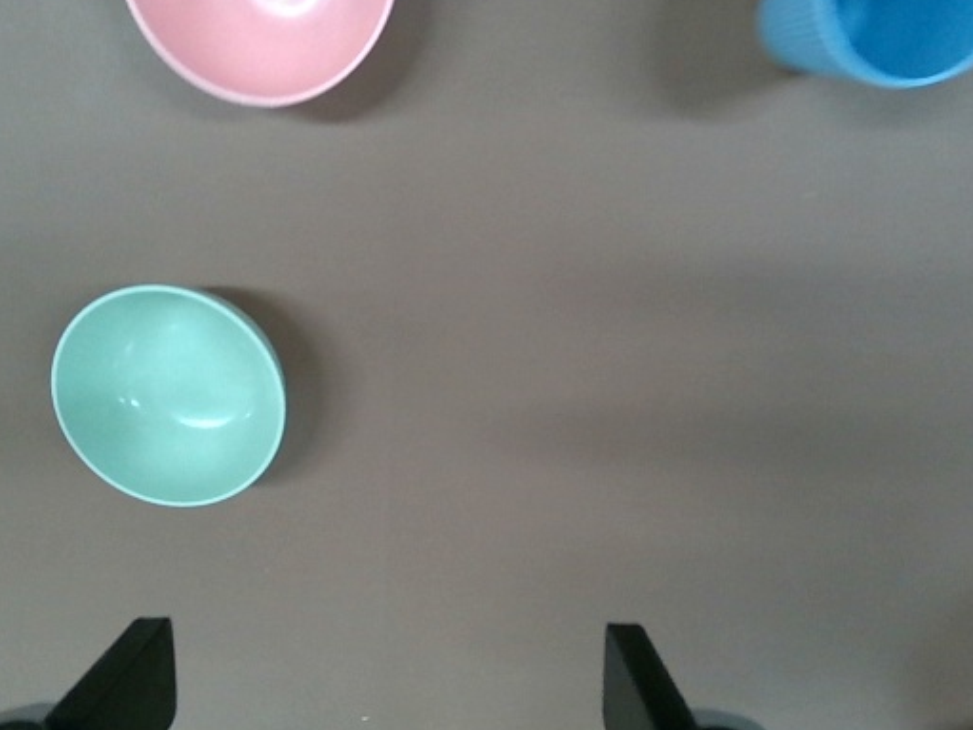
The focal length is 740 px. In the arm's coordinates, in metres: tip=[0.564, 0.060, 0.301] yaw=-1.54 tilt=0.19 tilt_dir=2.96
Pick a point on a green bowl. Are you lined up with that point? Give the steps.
Green bowl: pixel (166, 378)
Where the gripper would land: (441, 320)
Offset right in the picture ≈ -0.174 m
Offset up in the picture ≈ -0.035 m
Picture right, in the arm's axes = (cos(yaw), sin(yaw)) = (cos(-1.54), sin(-1.54)) = (0.031, -1.000)
Picture up, in the arm's axes = (-sin(yaw), cos(yaw)) = (1.000, 0.031)
Move = offset right × picture right + offset up × picture up = -0.174 × (0.031, -1.000) + (-0.035) × (1.000, 0.031) = (-0.040, 0.173) m
Target = tip + move = (0.564, 0.060) + (-0.040, 0.173) = (0.524, 0.233) m
Distance to move = √((-0.040)² + 0.173²) = 0.178 m
Lined up (within 0.02 m)? 0.178 ≥ 0.02, so no
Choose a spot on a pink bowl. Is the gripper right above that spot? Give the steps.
Pink bowl: pixel (263, 4)
Where the gripper would land: (441, 320)
Offset right in the picture ≈ -0.094 m
Offset up in the picture ≈ 0.178 m
Picture right, in the arm's axes = (cos(yaw), sin(yaw)) = (cos(-1.54), sin(-1.54)) = (0.031, -1.000)
Picture up, in the arm's axes = (-sin(yaw), cos(yaw)) = (1.000, 0.031)
Move = offset right × picture right + offset up × picture up = -0.094 × (0.031, -1.000) + 0.178 × (1.000, 0.031) = (0.175, 0.100) m
Target = tip + move = (0.564, 0.060) + (0.175, 0.100) = (0.739, 0.160) m
Distance to move = √(0.175² + 0.100²) = 0.202 m
Lined up (within 0.02 m)? 0.202 ≥ 0.02, so no
